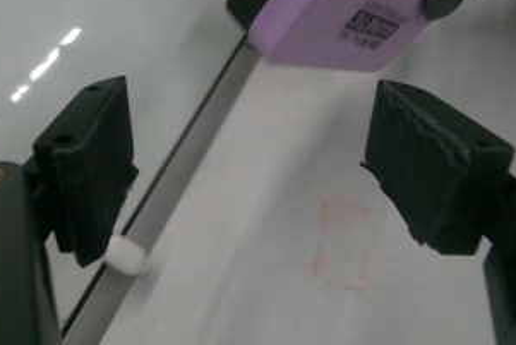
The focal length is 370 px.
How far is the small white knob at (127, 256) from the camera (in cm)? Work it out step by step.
Real size ≈ 1.4 cm
Endpoints: (120, 272), (134, 243)
Size in pixels = √((134 - 120)² + (272 - 243)²) = 32 px
Distance from the camera = focal length · real size / size in pixels = 370 · 1.4 / 32 = 16.2 cm
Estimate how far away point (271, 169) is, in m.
0.218
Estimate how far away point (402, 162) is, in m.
0.095
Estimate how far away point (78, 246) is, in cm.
8.3
